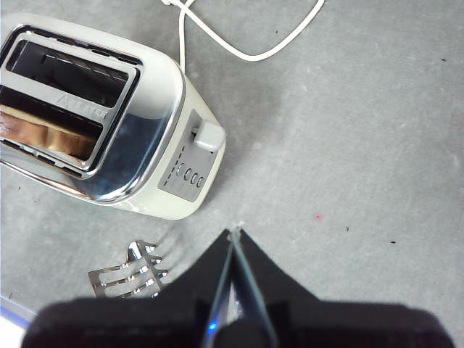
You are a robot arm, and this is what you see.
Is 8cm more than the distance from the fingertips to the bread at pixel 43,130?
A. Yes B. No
B.

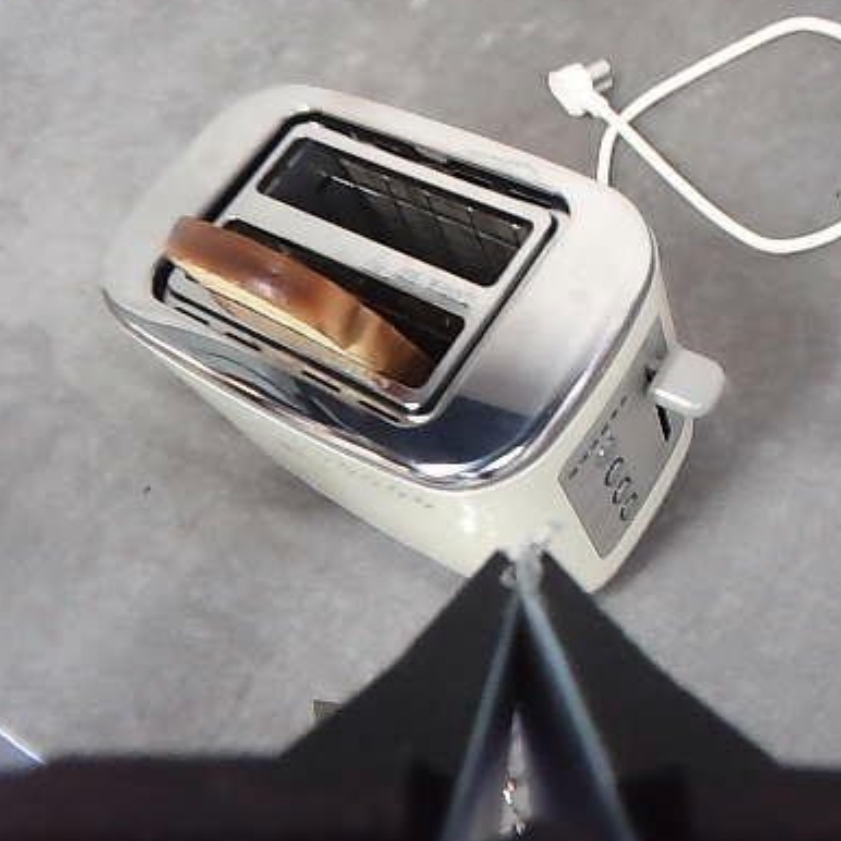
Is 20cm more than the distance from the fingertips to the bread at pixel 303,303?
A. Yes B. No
B.

